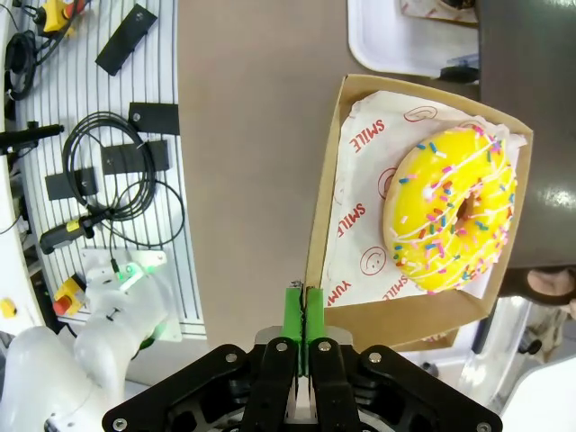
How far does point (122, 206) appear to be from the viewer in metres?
0.631

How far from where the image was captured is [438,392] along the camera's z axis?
7.9cm

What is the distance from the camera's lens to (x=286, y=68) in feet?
1.362

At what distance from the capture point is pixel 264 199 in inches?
18.64

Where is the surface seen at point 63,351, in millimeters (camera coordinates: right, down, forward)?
(-326, 186, 367)

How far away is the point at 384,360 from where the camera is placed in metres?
0.095

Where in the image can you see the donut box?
(325,208)

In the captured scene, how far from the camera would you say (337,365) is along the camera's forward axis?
9.0 centimetres

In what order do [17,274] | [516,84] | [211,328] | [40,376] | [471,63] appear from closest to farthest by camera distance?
1. [516,84]
2. [40,376]
3. [471,63]
4. [211,328]
5. [17,274]

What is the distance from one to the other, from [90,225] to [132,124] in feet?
0.770

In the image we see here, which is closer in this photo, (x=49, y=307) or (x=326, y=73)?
(x=326, y=73)

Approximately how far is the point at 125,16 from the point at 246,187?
45.9 centimetres

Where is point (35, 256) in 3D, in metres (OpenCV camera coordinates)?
(-0.727, 0.097, 0.735)

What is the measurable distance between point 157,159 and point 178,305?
1.102ft

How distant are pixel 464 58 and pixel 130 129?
587 mm

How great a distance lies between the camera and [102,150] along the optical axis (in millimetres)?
593

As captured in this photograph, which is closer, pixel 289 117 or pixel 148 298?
pixel 289 117

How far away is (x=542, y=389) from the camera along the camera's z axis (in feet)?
2.014
